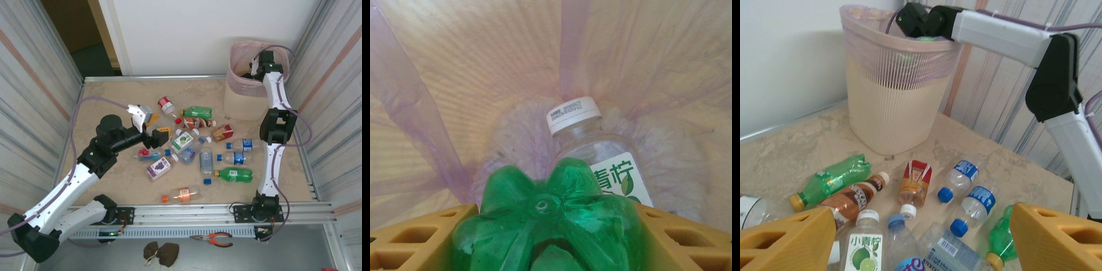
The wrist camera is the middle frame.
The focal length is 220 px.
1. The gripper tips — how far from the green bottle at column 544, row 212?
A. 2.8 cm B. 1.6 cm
A
